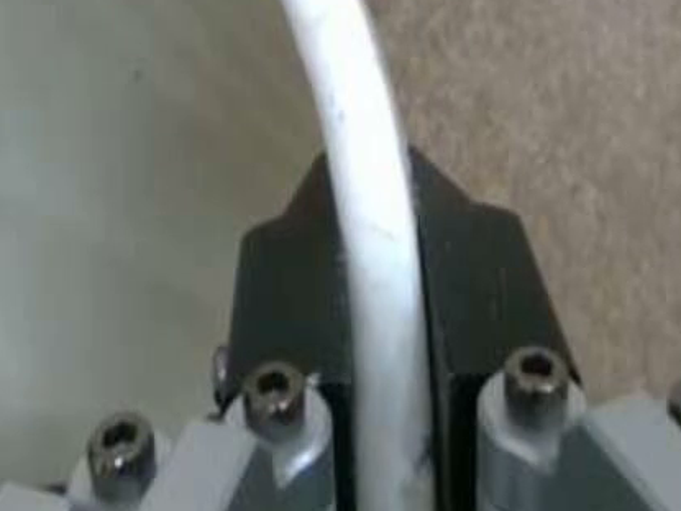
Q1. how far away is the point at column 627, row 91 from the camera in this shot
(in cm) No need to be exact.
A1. 37 cm.

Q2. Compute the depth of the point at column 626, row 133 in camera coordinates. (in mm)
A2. 364 mm.

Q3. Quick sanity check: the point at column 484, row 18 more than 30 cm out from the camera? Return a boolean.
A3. True

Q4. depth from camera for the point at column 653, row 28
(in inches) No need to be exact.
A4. 15 in.

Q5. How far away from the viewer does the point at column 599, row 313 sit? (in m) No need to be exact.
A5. 0.35 m.

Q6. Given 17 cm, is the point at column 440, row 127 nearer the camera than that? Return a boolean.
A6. False

